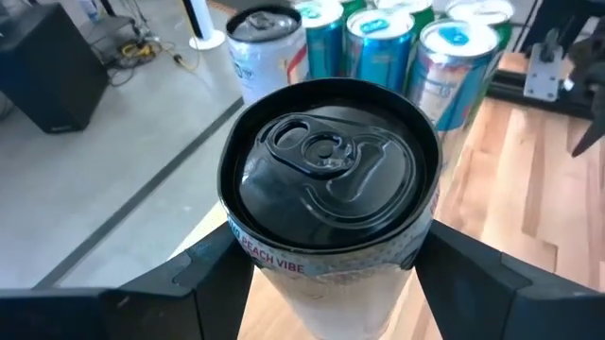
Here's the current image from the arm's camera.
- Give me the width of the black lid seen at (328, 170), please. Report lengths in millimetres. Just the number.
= 59
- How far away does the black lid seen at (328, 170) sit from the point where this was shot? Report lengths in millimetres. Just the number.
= 78
